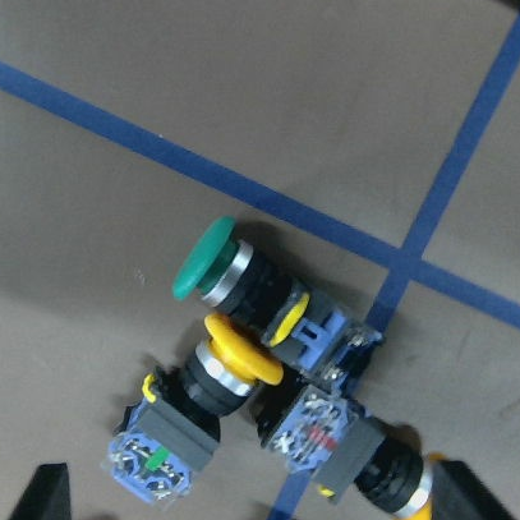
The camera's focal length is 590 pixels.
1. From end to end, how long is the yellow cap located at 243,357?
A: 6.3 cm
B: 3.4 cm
B
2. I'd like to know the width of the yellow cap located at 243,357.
1.4 cm
